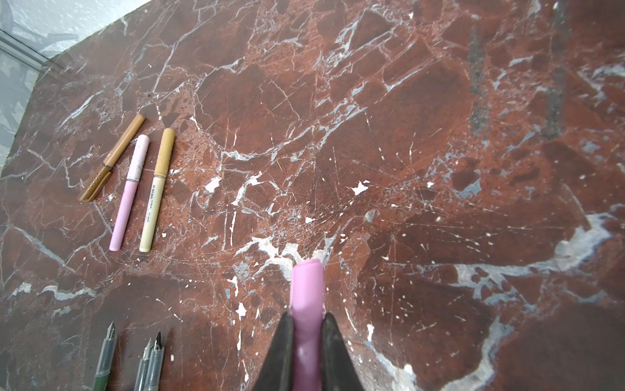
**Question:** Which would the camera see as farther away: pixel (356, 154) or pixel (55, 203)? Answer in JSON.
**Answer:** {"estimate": "pixel (55, 203)"}

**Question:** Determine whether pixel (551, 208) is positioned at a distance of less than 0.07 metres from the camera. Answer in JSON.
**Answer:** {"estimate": false}

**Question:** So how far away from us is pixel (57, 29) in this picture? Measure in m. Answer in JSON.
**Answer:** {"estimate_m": 0.49}

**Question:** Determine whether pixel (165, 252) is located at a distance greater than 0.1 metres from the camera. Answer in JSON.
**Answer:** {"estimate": true}

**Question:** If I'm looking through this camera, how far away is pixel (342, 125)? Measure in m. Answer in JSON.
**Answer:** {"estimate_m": 0.20}

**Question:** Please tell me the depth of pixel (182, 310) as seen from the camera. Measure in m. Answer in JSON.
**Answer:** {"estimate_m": 0.21}

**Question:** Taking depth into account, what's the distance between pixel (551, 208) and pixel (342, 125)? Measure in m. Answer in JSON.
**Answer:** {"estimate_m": 0.15}

